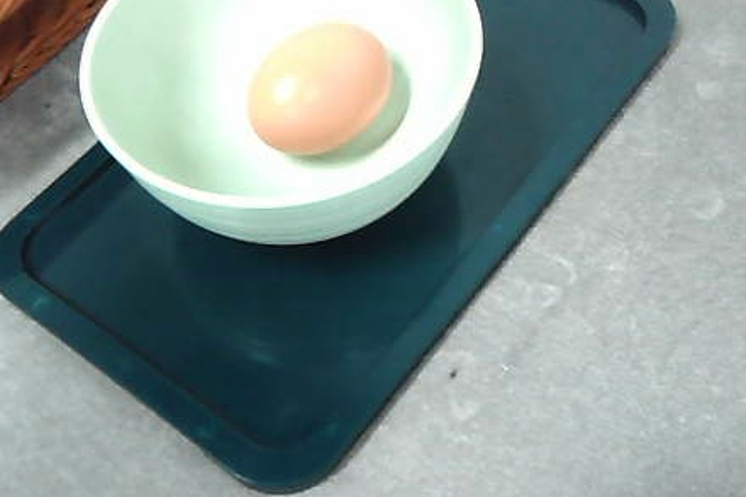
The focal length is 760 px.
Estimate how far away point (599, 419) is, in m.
0.257
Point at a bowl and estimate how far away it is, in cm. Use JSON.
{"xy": [280, 180], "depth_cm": 29.9}
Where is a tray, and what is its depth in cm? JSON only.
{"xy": [307, 351], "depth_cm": 27.2}
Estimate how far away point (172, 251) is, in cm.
29.7
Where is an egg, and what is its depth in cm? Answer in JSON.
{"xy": [319, 90], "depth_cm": 27.3}
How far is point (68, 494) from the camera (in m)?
0.259
